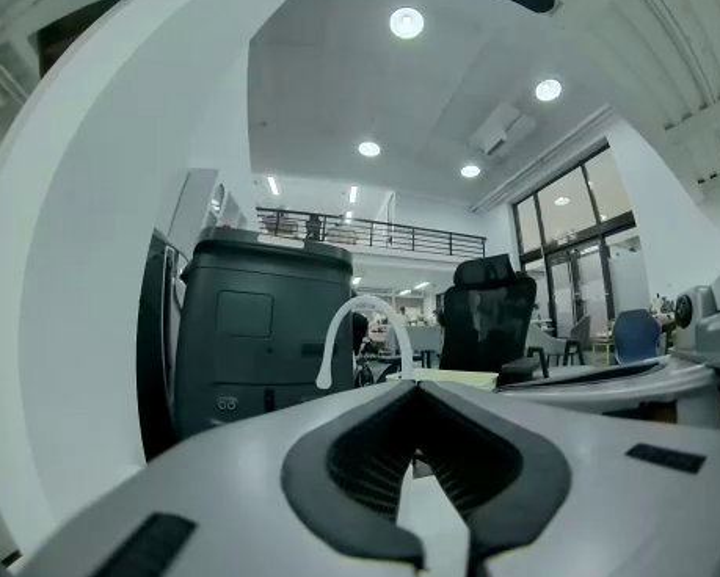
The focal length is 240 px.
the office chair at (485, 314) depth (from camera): 1.02 m
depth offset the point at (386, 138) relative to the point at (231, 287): 3.97 m
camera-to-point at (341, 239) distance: 5.83 m
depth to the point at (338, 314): 0.43 m
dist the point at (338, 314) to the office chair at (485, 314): 0.87 m
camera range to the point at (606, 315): 2.93 m
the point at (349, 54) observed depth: 2.92 m
